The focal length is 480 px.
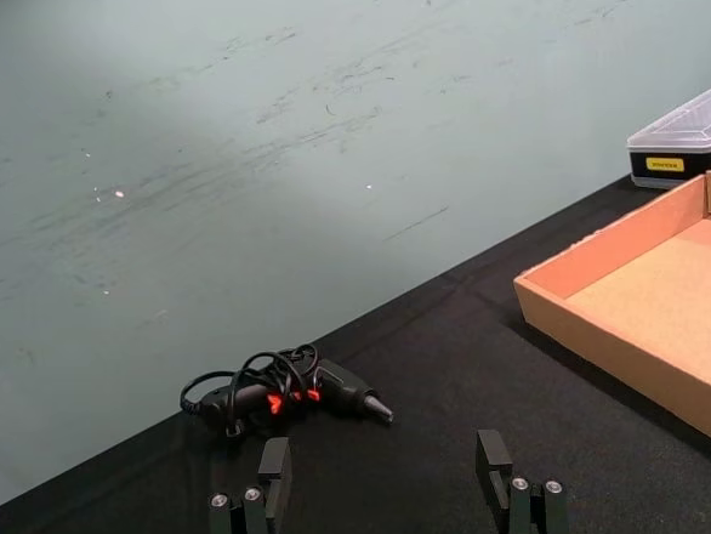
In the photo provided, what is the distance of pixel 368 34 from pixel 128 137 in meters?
0.348

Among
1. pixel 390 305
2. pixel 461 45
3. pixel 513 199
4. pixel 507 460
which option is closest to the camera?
pixel 507 460

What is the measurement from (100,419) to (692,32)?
114.7 centimetres

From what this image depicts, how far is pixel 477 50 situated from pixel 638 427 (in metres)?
0.608

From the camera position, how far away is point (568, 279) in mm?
368

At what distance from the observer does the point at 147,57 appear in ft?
1.934

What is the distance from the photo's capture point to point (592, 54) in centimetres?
75.8

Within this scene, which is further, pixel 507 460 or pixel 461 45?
pixel 461 45

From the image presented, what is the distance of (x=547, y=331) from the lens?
345 mm

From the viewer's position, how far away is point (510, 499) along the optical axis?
0.448ft

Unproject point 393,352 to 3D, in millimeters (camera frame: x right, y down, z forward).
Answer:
(32, 71, 399)

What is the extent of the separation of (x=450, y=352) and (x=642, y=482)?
16.2cm

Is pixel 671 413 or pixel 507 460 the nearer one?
pixel 507 460

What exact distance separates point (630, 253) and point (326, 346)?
0.889 feet

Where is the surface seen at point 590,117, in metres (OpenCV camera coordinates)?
(0.398, -0.254, 0.795)

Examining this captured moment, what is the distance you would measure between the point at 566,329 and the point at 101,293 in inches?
23.42

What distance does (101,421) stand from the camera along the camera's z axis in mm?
713

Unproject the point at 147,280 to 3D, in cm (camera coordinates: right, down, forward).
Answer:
(-28.9, 1.9, 66.9)

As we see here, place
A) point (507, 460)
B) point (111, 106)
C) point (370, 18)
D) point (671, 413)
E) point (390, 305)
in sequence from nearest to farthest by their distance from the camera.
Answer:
point (507, 460), point (671, 413), point (390, 305), point (111, 106), point (370, 18)

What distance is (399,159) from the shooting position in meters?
0.721

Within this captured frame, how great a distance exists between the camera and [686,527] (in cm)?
20.5

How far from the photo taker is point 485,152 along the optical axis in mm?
759

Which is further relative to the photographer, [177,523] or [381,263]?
[381,263]
